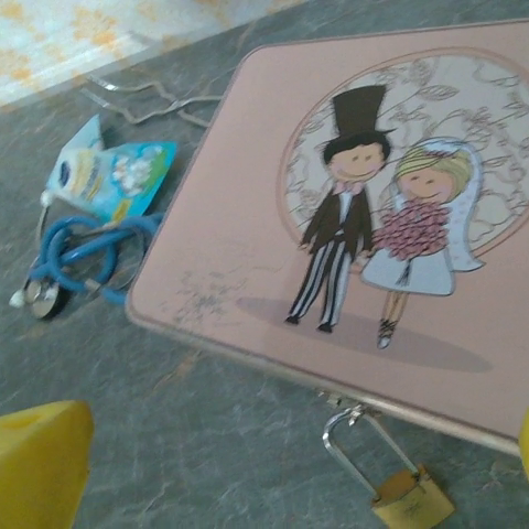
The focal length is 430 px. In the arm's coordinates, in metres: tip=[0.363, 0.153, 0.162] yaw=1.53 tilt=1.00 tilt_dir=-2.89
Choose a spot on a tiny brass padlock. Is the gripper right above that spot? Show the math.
Tiny brass padlock: pixel (408, 501)
Spot straight below the gripper: (428, 458)
Gap right in the picture ≈ -0.006 m
Gap up in the picture ≈ -0.018 m
Picture right, in the arm's axes = (cos(yaw), sin(yaw)) = (cos(1.53), sin(1.53)) = (0.041, 0.999)
Picture up, in the arm's axes = (-sin(yaw), cos(yaw)) = (-0.999, 0.041)
Move = gap right * picture right + gap up * picture up = -0.006 * (0.041, 0.999) + (-0.018) * (-0.999, 0.041) = (0.018, -0.007) m
New position = tip + move = (0.363, 0.153) + (0.018, -0.007) = (0.381, 0.146) m
Length of the move = sqrt(0.018^2 + (-0.007)^2) = 0.019 m
Lined up (within 0.02 m)? 0.019 < 0.02, so yes
